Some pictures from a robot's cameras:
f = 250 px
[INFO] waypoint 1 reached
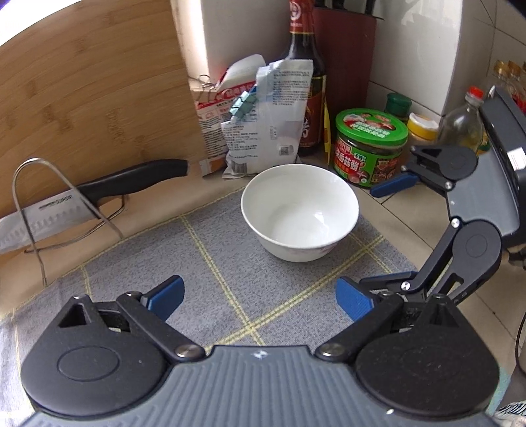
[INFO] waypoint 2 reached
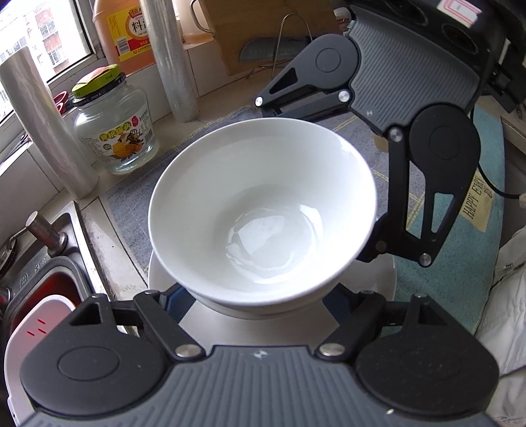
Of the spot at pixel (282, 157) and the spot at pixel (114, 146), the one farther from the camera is the spot at pixel (114, 146).
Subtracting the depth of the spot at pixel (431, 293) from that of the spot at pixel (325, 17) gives 10 in.
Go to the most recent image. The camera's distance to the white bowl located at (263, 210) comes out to 6 in.
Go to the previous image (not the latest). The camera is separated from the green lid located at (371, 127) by 11 in.
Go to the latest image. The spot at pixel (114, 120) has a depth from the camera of 10 in.
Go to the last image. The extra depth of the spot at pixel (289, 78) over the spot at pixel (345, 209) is 1 in.
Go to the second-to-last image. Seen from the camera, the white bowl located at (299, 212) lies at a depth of 11 in.
